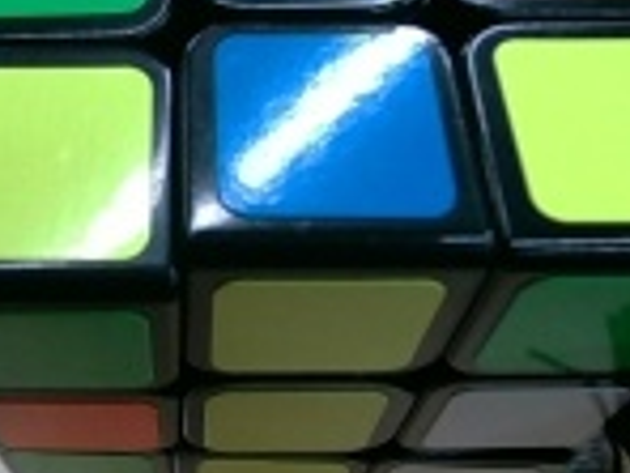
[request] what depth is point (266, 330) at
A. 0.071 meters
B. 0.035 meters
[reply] A
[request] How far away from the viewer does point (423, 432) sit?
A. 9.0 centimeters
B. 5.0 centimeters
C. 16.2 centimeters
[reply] A
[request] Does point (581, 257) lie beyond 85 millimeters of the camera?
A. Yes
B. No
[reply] B
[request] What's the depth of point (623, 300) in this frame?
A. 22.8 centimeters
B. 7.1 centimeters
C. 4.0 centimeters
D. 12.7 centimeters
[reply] B
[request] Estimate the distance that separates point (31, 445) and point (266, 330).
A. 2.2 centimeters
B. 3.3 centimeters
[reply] B
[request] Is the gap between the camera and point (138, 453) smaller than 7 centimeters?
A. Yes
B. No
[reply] B
